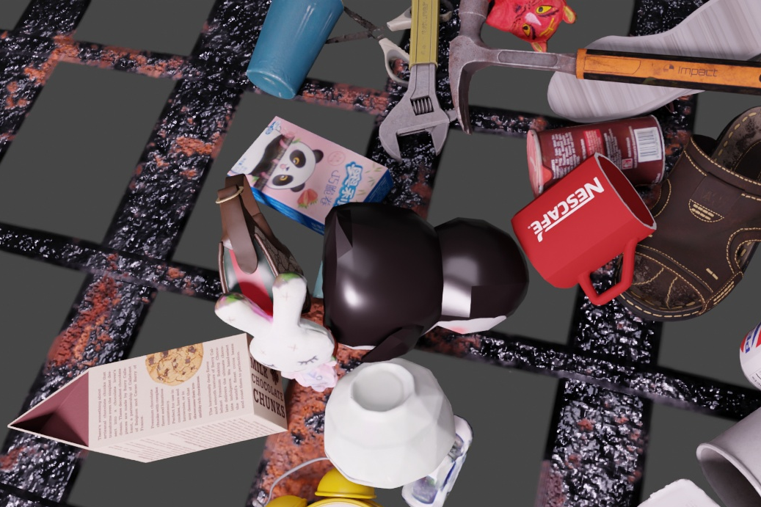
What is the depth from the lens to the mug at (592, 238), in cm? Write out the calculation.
Edges: (540, 275), (641, 197)
Actual size across the view: about 11.5 cm
Size in the image = sqrt((641 - 540)^2 + (275 - 197)^2) = 128 px
Focal length: about 670 px
Depth = focal length * actual size / size in the image = 670 * 11.5 / 128 = 60.2 cm
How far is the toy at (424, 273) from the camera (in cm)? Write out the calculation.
Edges: (319, 278), (528, 278)
Actual size across the view: about 18.4 cm
Size in the image = 528 - 319 = 209 px
Depth = focal length * actual size / size in the image = 670 * 18.4 / 209 = 59.0 cm
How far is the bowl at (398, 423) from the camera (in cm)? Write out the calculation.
Edges: (324, 423), (454, 423)
Actual size across the view: about 11.1 cm
Size in the image = 454 - 324 = 130 px
Depth = focal length * actual size / size in the image = 670 * 11.1 / 130 = 57.2 cm
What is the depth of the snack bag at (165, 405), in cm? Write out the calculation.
Edges: (15, 430), (276, 373)
Actual size across the view: about 23.8 cm
Size in the image = sqrt((276 - 15)^2 + (430 - 373)^2) = 267 px
Depth = focal length * actual size / size in the image = 670 * 23.8 / 267 = 59.7 cm
